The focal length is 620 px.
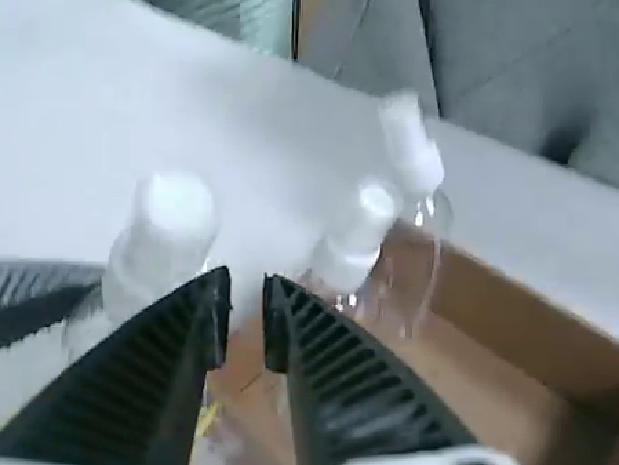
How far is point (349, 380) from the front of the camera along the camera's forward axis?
0.100 meters

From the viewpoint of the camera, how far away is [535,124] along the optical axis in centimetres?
48.9

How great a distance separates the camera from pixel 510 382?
1.123 ft

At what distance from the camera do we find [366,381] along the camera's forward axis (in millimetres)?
100

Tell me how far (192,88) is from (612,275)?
0.340 metres

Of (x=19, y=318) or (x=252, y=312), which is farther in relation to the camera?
(x=252, y=312)

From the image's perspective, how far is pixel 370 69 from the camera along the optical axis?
562 mm

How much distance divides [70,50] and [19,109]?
9.2cm

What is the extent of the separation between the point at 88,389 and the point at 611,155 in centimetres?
45.6

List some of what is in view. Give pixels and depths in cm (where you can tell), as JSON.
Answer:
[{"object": "box", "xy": [536, 400], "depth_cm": 33.7}, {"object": "held bottle", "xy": [157, 233]}]

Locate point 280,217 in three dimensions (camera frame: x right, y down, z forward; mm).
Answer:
(-19, -10, 416)

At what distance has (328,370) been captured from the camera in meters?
0.103

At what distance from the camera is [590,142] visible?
1.551 feet

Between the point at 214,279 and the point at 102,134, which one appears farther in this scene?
the point at 102,134

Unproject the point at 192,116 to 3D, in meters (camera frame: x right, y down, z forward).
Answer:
(-0.092, -0.091, 0.481)

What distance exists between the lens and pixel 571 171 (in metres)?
0.489

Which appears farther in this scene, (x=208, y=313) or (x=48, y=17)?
(x=48, y=17)

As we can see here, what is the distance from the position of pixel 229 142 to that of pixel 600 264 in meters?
0.270
